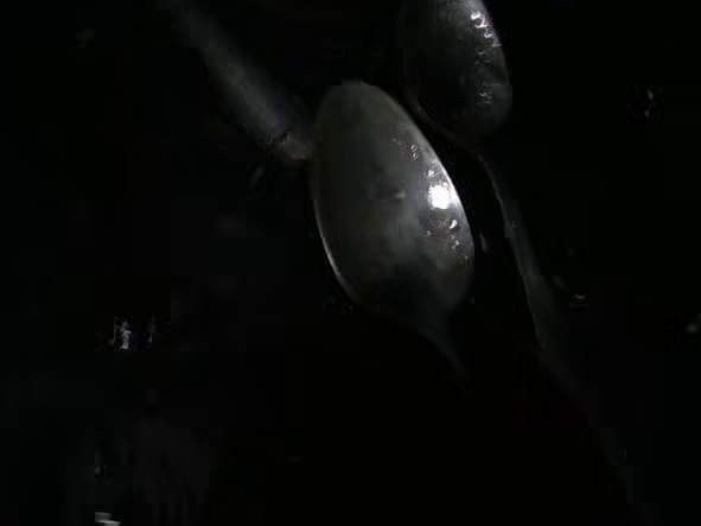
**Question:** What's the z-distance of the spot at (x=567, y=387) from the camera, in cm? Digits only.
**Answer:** 11.1

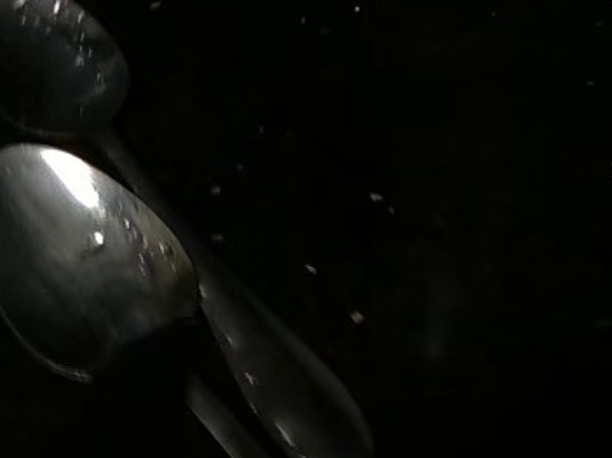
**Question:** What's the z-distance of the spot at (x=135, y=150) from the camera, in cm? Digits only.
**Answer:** 21.0

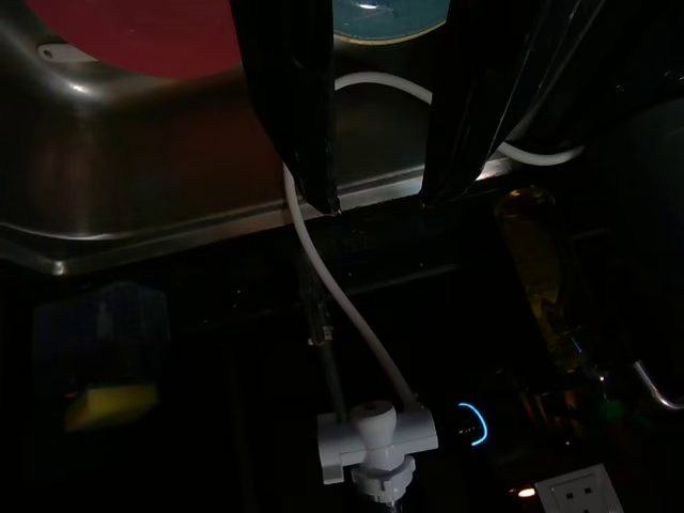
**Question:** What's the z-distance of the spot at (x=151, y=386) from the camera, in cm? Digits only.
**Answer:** 47.6

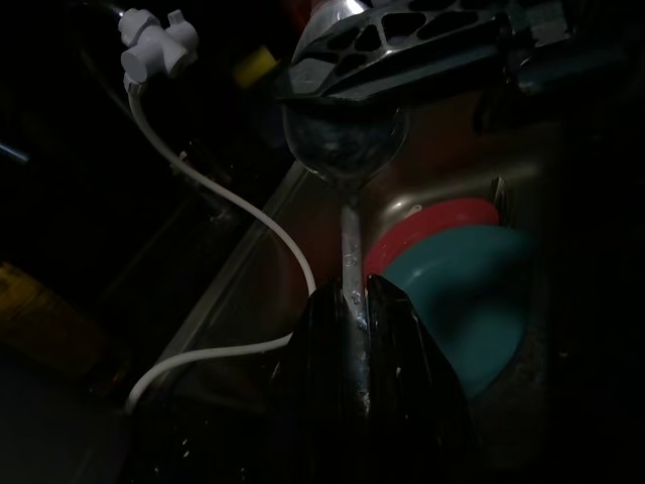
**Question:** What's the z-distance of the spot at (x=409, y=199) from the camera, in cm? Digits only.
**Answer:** 71.9

